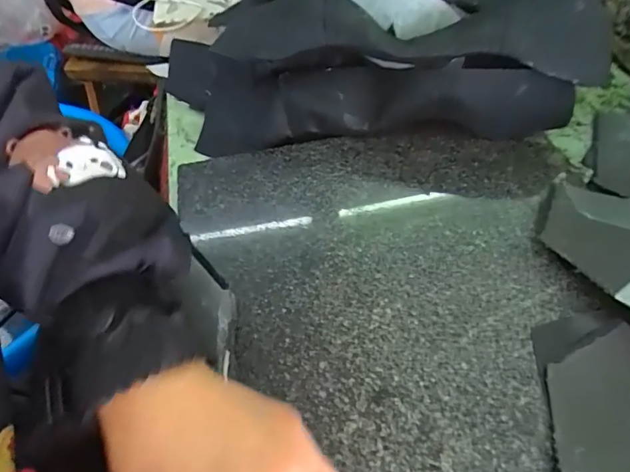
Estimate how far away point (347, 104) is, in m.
0.379
